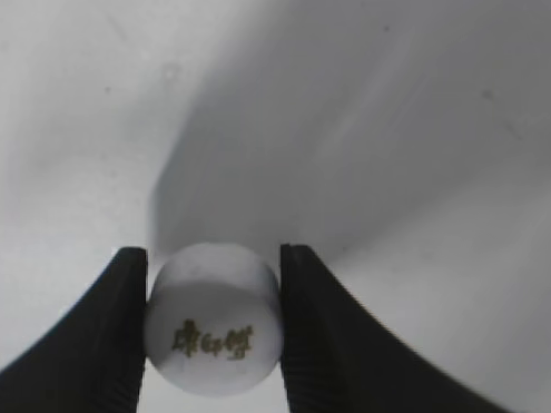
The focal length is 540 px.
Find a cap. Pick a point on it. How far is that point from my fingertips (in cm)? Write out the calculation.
Where the fingertips would meet: at (215, 288), depth: about 12.1 cm
Cap: at (215, 318), depth: about 10.4 cm
Ahead = object depth - fingertip depth = 10.4 - 12.1 = -1.7 cm
Right of the fingertips: about 0.0 cm
Down from the fingertips: about 0.2 cm
Distance = sqrt(ahead^2 + right^2 + down^2) = sqrt((-1.7)^2 + 0.0^2 + 0.2^2) = 1.7 cm
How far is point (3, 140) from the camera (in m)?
0.123
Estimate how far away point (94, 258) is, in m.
0.134
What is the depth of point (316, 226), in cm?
12.6
